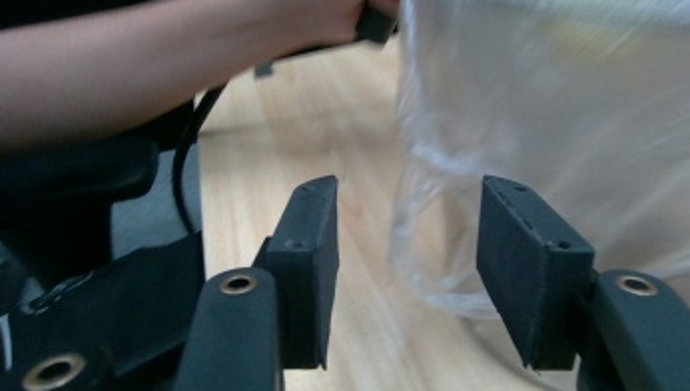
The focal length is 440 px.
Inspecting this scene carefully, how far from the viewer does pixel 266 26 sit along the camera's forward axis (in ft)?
0.93

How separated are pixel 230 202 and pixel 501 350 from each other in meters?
0.20

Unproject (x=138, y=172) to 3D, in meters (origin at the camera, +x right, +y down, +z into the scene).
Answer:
(-0.185, -0.021, 0.402)

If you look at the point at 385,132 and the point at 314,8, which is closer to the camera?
the point at 314,8

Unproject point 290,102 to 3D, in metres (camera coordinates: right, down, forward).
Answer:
(-0.053, -0.091, 0.426)

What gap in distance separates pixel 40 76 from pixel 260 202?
0.17 metres

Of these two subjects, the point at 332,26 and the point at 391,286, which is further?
the point at 332,26

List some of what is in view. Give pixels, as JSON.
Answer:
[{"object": "bag", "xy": [599, 118]}]

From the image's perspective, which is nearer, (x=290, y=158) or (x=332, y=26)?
(x=332, y=26)

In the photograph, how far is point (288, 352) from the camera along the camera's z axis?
0.260ft

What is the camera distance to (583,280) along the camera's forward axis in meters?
0.07

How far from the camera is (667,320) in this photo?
5.8 cm

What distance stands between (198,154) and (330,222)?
0.31 m

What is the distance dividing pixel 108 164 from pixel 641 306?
0.43 meters

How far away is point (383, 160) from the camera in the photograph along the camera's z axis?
0.33m

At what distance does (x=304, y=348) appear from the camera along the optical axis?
79 mm

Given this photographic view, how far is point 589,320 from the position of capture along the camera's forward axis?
0.226 feet

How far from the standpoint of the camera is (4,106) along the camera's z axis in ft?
1.03
